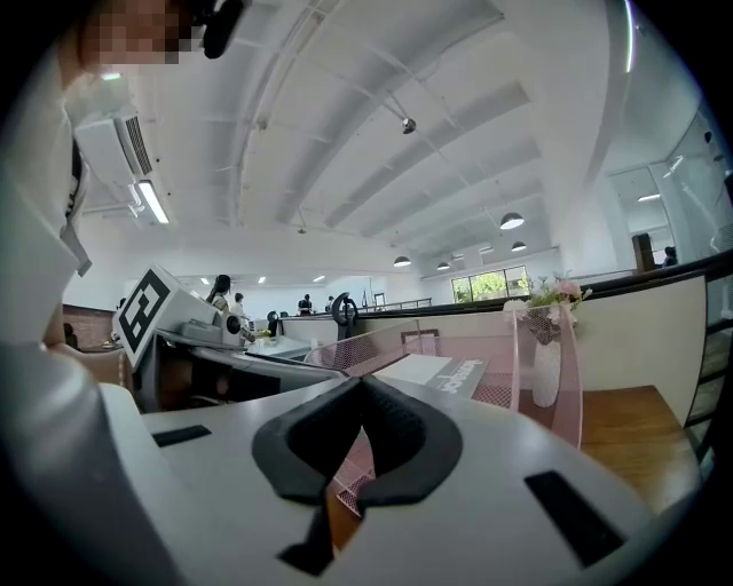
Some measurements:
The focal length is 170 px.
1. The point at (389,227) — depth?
The depth is 486.7 centimeters.
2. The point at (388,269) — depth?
The depth is 576.5 centimeters.
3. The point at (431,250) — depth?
The depth is 596.2 centimeters.
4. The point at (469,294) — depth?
The depth is 546.2 centimeters.
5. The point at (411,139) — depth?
The depth is 235.3 centimeters.
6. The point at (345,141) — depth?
The depth is 212.5 centimeters.
